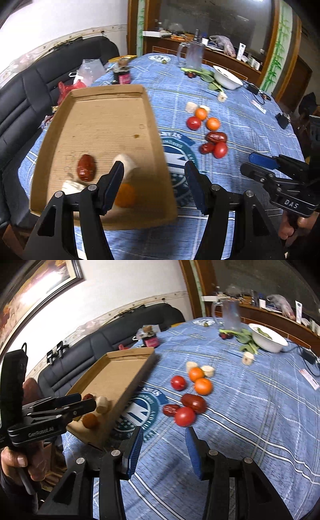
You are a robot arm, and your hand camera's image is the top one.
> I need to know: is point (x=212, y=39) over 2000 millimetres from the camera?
no
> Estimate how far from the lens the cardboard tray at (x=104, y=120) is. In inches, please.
9.9 inches
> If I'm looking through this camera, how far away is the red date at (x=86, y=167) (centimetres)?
15.2 centimetres
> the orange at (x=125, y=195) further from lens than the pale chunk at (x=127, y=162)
no
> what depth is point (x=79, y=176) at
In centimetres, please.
14.5 centimetres
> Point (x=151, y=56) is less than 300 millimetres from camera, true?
no
